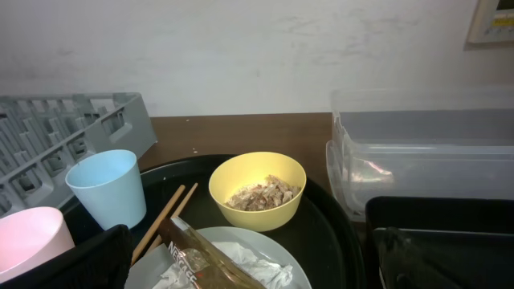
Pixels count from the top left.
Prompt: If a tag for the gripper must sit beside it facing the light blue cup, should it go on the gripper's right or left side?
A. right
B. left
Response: B

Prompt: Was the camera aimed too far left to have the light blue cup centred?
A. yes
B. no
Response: B

